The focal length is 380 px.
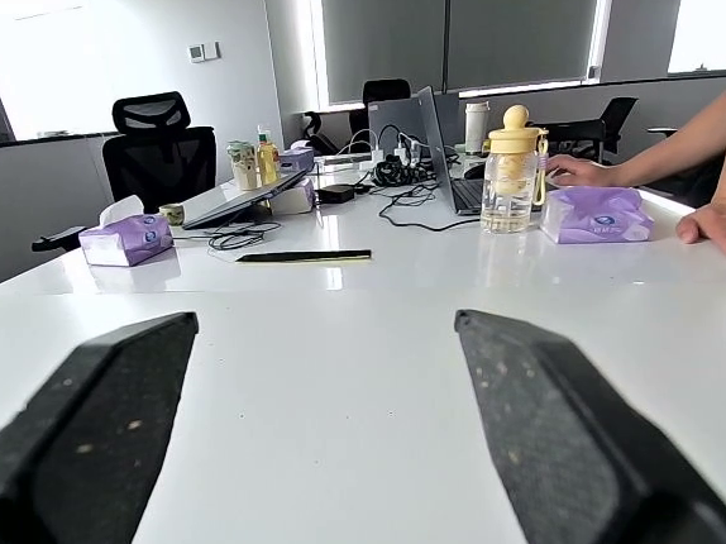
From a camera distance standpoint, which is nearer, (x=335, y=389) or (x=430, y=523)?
(x=430, y=523)

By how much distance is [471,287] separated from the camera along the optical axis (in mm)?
471

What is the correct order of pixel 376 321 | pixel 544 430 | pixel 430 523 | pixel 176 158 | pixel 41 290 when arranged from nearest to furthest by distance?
pixel 544 430 < pixel 430 523 < pixel 376 321 < pixel 41 290 < pixel 176 158

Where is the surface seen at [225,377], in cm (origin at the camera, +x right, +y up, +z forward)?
(-12.2, -9.4, 32.7)

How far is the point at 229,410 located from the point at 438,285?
293 mm

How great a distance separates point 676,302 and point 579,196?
0.753ft

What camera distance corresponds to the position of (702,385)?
0.29 metres

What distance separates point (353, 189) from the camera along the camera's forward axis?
39.18 inches

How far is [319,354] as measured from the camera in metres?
0.35

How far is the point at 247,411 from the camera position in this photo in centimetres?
28.6

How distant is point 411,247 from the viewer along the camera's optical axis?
2.048 ft

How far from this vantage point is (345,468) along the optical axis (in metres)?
0.23

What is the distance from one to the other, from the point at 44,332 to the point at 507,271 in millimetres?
570

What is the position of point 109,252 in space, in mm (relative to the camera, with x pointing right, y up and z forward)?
(-422, 33, 616)

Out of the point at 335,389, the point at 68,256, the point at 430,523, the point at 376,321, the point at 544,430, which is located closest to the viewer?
the point at 544,430

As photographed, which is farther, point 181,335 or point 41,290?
point 41,290

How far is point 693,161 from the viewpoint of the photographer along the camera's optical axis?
69.5 centimetres

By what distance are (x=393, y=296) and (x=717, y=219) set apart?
0.45 meters

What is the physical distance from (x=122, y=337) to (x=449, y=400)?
0.851ft

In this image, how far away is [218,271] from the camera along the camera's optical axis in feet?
1.89

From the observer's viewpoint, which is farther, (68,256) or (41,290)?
(68,256)

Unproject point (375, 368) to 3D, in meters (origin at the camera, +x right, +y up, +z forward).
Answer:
(0.010, -0.085, 0.330)

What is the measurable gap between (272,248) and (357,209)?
0.905 ft
